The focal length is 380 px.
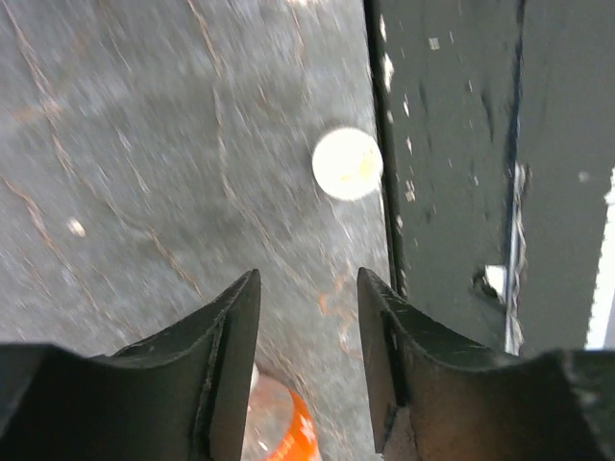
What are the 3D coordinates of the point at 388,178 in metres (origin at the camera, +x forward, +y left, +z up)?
(0.186, -0.037, 0.027)

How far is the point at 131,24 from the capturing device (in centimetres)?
14.8

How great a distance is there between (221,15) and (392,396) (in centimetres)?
15.1

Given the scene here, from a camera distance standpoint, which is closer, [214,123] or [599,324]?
[214,123]

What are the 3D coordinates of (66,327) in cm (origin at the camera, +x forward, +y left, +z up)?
(20.4, 13.5, -5.3)

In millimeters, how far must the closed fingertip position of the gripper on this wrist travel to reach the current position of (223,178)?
66

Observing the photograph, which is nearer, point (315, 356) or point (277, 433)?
point (277, 433)

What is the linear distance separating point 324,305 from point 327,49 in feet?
0.43

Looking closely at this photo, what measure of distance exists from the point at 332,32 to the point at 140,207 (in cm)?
11.8

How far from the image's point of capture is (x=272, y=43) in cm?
15.6

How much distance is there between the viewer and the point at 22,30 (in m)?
0.15

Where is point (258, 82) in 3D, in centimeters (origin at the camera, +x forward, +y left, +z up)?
(16.2, 2.4, 6.5)

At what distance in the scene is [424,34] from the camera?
6.24 inches

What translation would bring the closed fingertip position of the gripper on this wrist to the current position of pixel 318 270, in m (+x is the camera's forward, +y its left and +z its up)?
(0.054, -0.004, -0.002)

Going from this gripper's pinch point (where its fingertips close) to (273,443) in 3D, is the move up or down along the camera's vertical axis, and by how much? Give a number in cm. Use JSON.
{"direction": "down", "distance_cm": 8.5}

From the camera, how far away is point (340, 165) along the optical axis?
0.18 metres

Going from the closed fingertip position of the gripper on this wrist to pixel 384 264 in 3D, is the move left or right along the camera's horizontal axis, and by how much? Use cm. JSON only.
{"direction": "right", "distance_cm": 4.1}

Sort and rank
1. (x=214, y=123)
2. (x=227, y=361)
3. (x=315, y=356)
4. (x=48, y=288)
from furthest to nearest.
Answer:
(x=315, y=356) → (x=48, y=288) → (x=214, y=123) → (x=227, y=361)

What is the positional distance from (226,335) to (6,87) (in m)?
0.15

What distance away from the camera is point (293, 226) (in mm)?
191

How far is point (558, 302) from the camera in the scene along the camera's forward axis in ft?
0.73

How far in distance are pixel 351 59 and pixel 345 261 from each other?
0.326ft

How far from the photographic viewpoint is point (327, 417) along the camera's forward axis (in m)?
0.25

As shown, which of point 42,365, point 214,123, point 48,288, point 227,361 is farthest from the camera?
point 48,288

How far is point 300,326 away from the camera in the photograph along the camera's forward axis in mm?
218

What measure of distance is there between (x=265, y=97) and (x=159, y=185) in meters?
0.07

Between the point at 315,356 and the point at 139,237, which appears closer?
the point at 139,237
